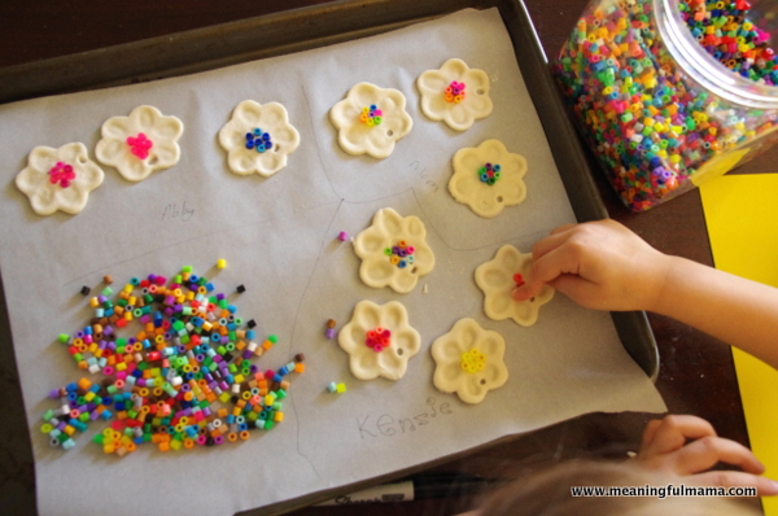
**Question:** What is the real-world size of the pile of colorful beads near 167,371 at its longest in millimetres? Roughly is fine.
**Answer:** 138 mm

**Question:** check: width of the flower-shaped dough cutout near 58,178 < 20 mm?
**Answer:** No

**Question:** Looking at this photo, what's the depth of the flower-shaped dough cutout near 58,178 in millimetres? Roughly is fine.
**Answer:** 403 mm

